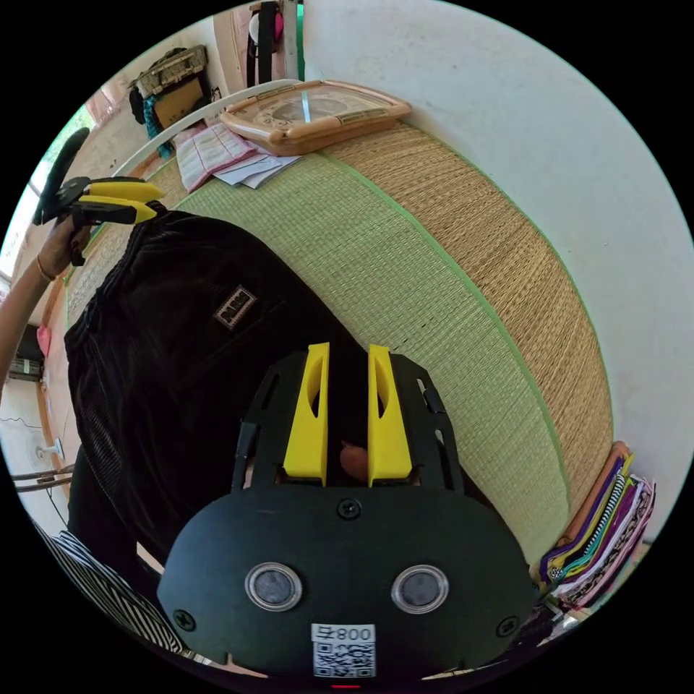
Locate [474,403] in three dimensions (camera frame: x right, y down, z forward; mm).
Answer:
(169, 65, 227)

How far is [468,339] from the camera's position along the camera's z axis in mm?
237

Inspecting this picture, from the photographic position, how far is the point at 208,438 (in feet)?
0.662

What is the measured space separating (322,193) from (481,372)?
13.82 inches

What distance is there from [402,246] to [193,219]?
1.001ft

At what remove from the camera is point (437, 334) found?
0.775ft

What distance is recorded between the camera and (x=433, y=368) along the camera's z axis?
0.756 feet

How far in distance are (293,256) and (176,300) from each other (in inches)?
6.85

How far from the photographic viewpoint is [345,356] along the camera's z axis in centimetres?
21.8

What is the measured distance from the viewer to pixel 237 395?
21.2 centimetres

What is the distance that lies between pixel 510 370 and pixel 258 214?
0.442 metres

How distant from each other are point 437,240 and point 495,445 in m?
0.308

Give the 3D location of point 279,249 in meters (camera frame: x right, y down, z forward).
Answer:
(-0.088, -0.139, 0.244)

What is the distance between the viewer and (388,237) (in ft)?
0.818

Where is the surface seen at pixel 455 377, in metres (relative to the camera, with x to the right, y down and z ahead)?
(0.138, 0.030, 0.230)

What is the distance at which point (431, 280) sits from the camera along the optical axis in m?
0.246

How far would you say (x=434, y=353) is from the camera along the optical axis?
23.3 cm

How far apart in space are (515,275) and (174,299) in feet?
1.731
